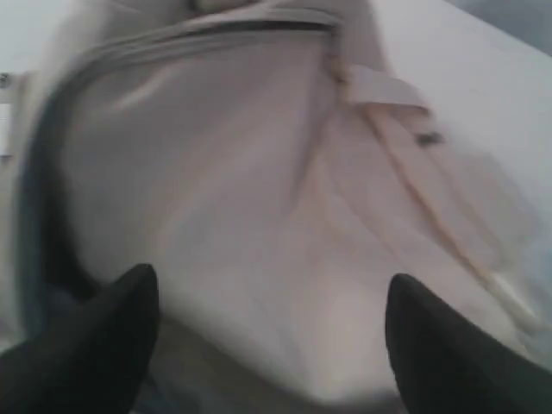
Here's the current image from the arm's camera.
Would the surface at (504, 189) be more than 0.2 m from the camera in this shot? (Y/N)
Y

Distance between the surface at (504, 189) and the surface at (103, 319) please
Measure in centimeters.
49.3 cm

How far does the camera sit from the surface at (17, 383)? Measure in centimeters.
6.3 cm

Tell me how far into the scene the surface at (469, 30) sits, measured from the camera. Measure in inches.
23.9 in

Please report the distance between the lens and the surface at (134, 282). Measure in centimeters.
10.2 cm

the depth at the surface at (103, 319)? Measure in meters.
0.086 m

